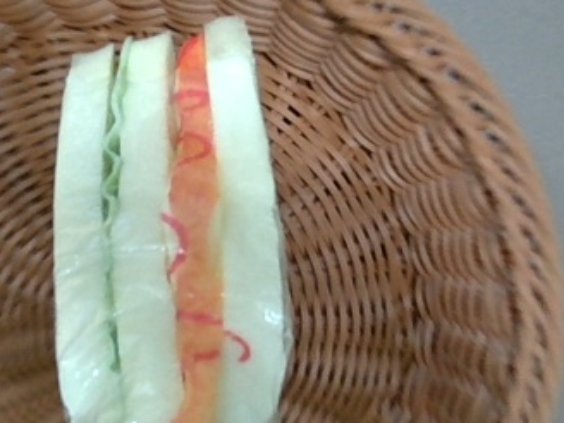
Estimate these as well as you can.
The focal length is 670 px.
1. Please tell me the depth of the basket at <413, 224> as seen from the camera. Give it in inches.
It's about 10.0 in away.
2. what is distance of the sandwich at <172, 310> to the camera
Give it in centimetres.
About 13.3 cm.
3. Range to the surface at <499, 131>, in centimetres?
Its depth is about 20.8 cm.
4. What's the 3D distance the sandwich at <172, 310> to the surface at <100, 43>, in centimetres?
Looks like 13.9 cm.
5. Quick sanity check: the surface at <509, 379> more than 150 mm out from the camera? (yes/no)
Yes
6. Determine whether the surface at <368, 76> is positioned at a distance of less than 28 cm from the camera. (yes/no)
Yes
